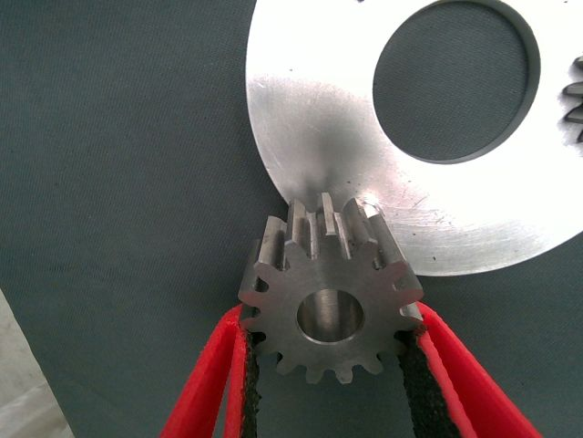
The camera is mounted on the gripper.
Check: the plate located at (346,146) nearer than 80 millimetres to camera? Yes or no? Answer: no
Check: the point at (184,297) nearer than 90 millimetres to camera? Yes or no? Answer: no
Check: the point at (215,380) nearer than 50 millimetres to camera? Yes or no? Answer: no
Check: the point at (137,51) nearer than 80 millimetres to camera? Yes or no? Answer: no
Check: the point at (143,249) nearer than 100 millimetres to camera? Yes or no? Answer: no
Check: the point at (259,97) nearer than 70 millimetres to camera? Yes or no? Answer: no
